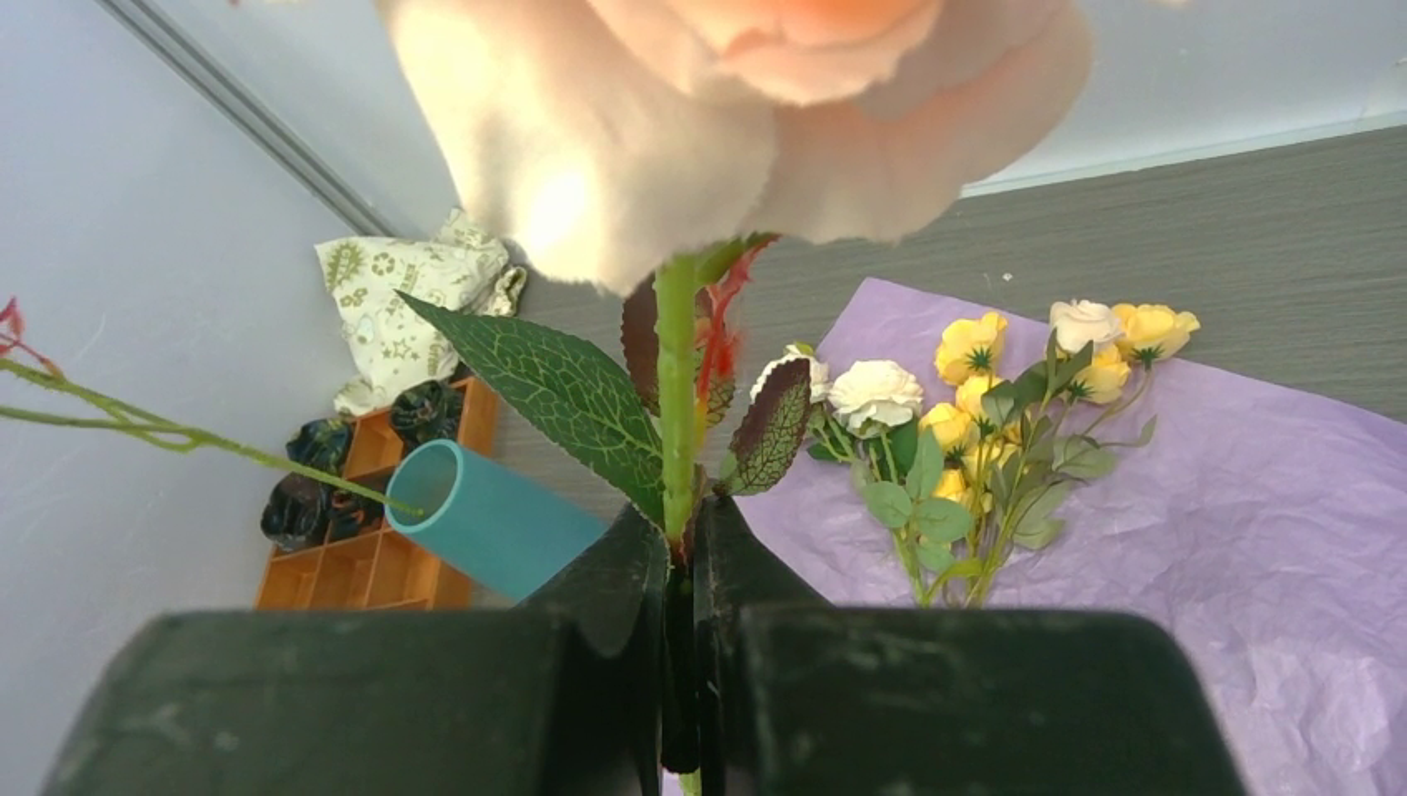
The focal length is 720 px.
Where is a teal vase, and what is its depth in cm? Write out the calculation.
Location: (500, 526)
Edge pixels: (460, 569), (515, 473)
Size in the image = sqrt((515 - 460)^2 + (569 - 473)^2) = 111 px
True size: about 7.8 cm
Distance from the camera = focal length * true size / size in the image = 720 * 7.8 / 111 = 50.6 cm
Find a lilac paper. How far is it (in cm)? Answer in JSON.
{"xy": [1233, 539], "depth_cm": 44.3}
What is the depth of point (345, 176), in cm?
90.8
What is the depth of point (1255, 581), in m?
0.42
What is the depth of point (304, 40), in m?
0.74
